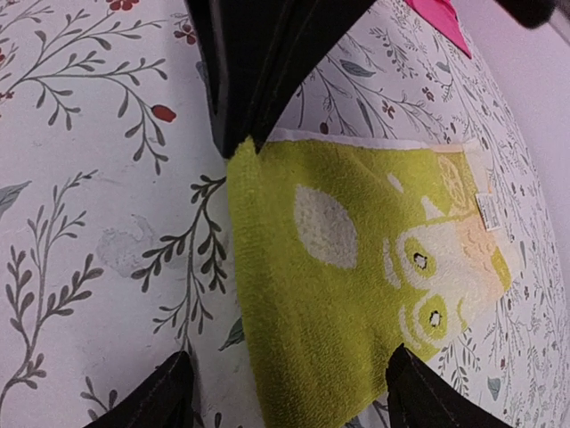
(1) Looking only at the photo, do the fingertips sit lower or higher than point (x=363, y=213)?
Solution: The fingertips are lower in the photo.
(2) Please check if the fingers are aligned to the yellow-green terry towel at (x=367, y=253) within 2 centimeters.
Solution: No
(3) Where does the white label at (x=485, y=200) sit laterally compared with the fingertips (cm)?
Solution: About 17.6 centimeters to the right, I think.
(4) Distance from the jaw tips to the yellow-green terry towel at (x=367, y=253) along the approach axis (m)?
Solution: 0.052 meters in the pointing direction.
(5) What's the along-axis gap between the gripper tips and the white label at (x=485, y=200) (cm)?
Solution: Around 14.9 centimeters to go.
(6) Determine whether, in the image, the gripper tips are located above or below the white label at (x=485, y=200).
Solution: The gripper tips appear below the white label at (x=485, y=200) in the image.
